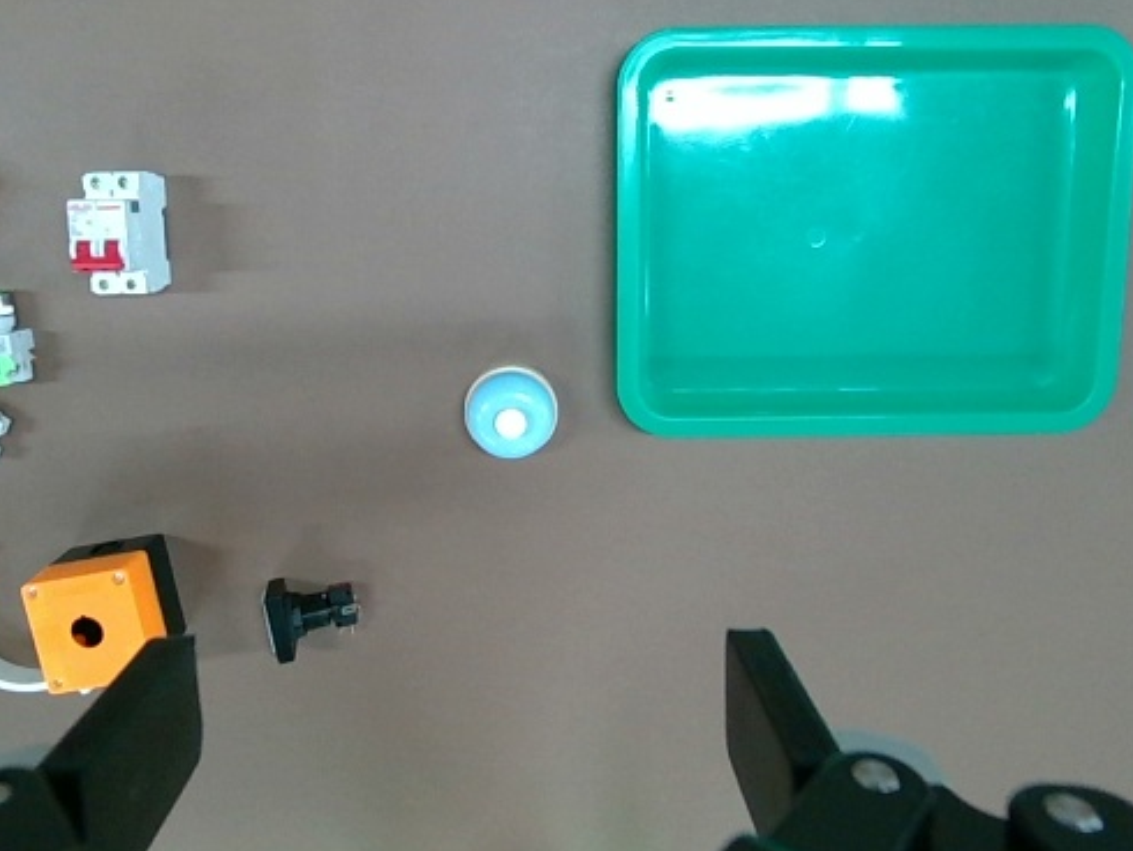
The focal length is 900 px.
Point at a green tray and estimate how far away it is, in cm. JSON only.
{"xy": [877, 216], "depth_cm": 59.9}
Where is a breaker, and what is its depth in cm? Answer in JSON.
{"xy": [116, 225], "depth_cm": 54.3}
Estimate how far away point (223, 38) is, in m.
0.586
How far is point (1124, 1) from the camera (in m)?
0.577
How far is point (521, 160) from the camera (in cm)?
59.7
